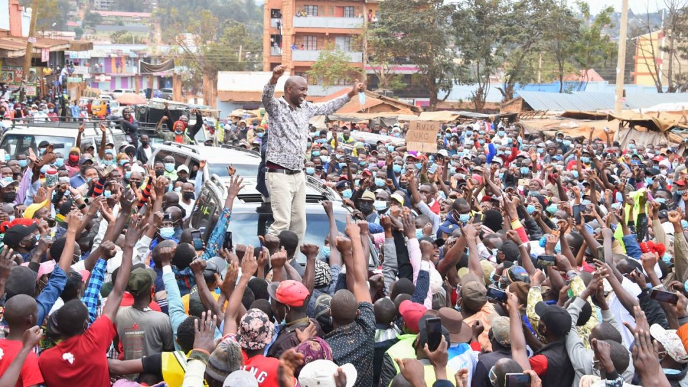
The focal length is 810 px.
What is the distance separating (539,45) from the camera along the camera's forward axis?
4375 cm

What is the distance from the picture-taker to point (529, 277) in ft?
20.2

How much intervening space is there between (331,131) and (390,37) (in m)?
22.3

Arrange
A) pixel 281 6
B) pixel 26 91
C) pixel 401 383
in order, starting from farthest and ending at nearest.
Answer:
1. pixel 281 6
2. pixel 26 91
3. pixel 401 383

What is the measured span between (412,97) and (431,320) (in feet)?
167

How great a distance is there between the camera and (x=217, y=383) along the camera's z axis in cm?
402

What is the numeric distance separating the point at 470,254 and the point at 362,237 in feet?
2.95

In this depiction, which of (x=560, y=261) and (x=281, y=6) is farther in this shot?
(x=281, y=6)

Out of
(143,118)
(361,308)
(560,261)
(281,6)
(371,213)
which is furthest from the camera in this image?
(281,6)

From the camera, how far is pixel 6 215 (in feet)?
27.3

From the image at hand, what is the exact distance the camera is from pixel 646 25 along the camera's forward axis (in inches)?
2079

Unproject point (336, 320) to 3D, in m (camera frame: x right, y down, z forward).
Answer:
(-0.04, 0.74, 4.73)

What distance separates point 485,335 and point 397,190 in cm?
569

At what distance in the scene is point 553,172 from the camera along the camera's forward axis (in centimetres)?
1391

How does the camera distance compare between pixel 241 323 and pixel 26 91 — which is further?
pixel 26 91

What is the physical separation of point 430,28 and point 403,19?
1560 mm

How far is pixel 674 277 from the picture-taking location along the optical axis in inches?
289

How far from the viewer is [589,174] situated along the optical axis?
11.2 meters

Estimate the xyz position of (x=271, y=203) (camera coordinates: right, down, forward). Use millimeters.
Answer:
(-678, 90, 7570)

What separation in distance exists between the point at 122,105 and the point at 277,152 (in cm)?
4253

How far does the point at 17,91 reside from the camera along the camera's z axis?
30375 millimetres

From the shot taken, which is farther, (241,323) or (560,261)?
(560,261)

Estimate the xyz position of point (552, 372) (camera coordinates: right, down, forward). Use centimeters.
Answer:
(123, 105, 476)
